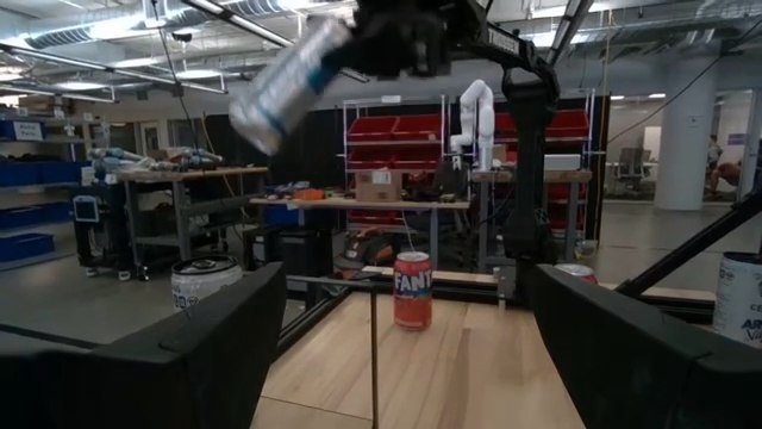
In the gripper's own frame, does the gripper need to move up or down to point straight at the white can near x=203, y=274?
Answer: down
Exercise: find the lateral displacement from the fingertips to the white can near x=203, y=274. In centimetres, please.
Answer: 15.8 to the left
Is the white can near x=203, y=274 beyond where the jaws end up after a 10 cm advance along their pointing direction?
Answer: Yes.
